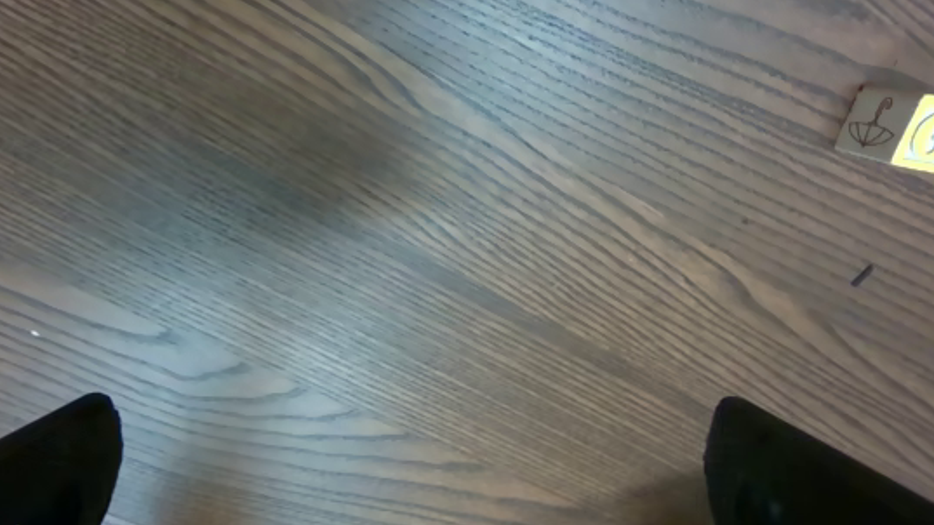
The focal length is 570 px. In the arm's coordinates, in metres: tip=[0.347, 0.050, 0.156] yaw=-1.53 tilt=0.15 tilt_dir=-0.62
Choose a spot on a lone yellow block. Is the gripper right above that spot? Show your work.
Lone yellow block: pixel (908, 129)
Spot straight below the gripper: (368, 182)
Error right in the image ≈ 0.220 m
Error up in the image ≈ 0.027 m
Image right, in the arm's axes = (cos(yaw), sin(yaw)) = (cos(-1.53), sin(-1.53)) = (0.041, -0.999)
Image up, in the arm's axes = (-sin(yaw), cos(yaw)) = (0.999, 0.041)
Move = error right · image right + error up · image up = 0.220 · (0.041, -0.999) + 0.027 · (0.999, 0.041) = (0.036, -0.219) m
Target = tip + move = (0.347, 0.050) + (0.036, -0.219) = (0.383, -0.169) m
Distance to move = √(0.036² + (-0.219)²) = 0.222 m
Lined up (within 0.02 m)? 0.222 ≥ 0.02, so no
